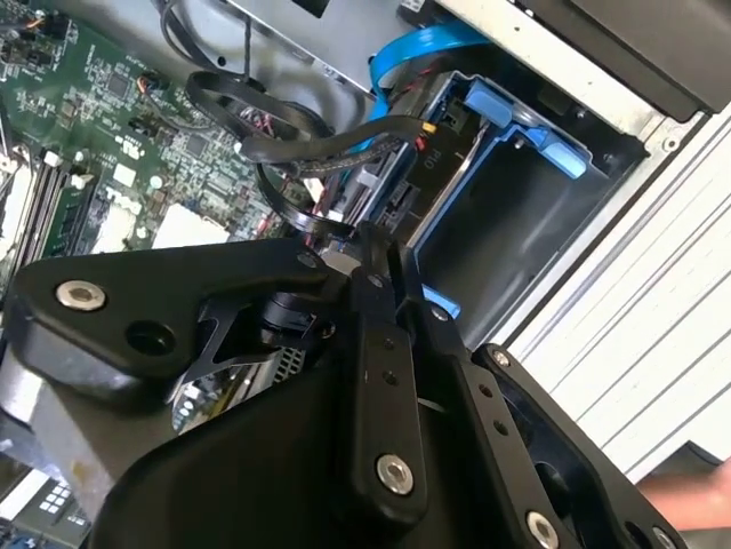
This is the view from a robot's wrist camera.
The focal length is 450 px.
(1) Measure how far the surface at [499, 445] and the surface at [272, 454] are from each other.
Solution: Approximately 3.9 cm
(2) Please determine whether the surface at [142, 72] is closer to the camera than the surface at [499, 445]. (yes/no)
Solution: No
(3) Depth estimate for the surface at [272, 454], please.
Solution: Approximately 6.8 cm
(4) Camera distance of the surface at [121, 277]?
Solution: Approximately 7.9 cm
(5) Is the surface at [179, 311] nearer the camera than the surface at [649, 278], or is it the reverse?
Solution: The surface at [179, 311]
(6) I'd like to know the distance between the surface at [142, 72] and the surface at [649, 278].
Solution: Approximately 37.9 cm
